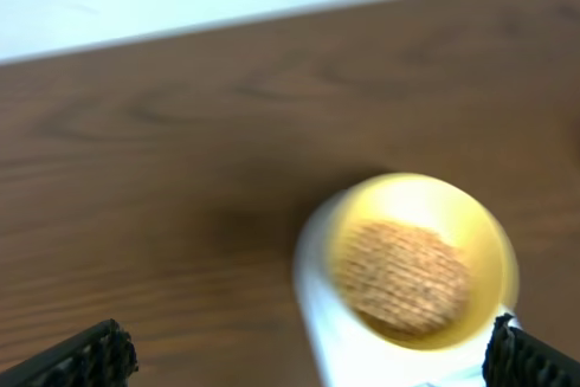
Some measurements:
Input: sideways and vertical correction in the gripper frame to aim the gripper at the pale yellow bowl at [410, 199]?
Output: 7.1 centimetres to the right, 4.1 centimetres down
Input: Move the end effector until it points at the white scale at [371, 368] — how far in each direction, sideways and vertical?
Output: 4.2 centimetres to the right, 14.4 centimetres down
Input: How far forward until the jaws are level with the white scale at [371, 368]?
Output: 12.3 centimetres
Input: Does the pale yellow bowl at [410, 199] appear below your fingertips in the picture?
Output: no
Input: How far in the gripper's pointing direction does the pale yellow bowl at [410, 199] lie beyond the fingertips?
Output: 18.4 centimetres
